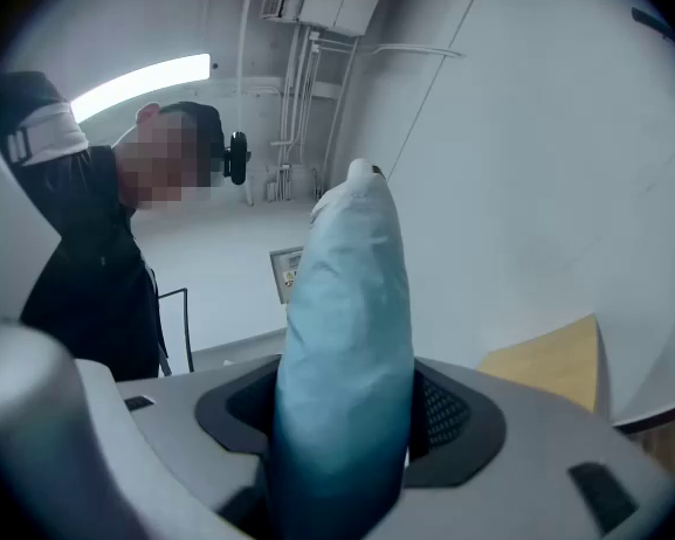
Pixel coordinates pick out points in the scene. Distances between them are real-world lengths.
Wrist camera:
Distance between pixel x=229, y=281 and pixel x=257, y=248 please
Answer:
1.4 feet
Would you say pixel x=229, y=281 sits under 7 feet away from the camera?
Answer:
Yes
Please verify whether the lens is less than 8 feet from pixel x=452, y=347.
Answer:
Yes
Work out how far pixel x=457, y=137 is from pixel x=452, y=347.
Answer:
4.3 feet
Less than 4 feet between the lens and pixel x=298, y=199?
Answer:
No
